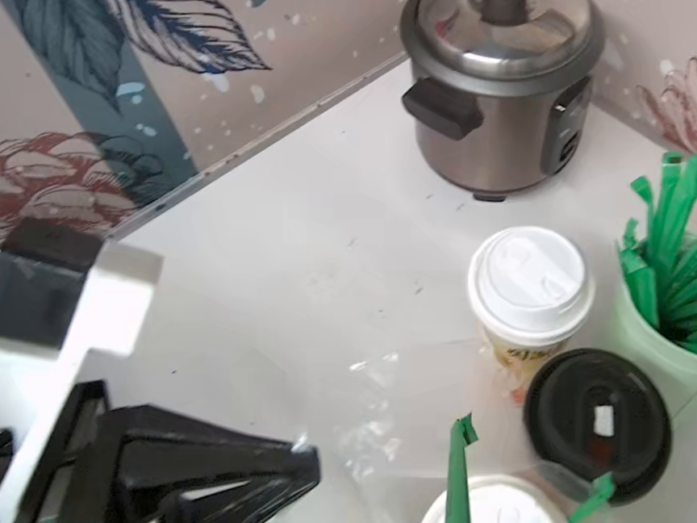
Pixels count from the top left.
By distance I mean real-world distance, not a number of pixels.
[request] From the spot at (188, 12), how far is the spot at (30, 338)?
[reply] ~53.7 cm.
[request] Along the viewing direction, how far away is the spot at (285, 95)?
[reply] ~79.1 cm.
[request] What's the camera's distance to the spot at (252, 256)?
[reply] ~63.2 cm.
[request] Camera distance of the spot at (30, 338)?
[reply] ~19.9 cm.
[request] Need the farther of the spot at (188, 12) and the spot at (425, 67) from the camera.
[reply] The spot at (188, 12).
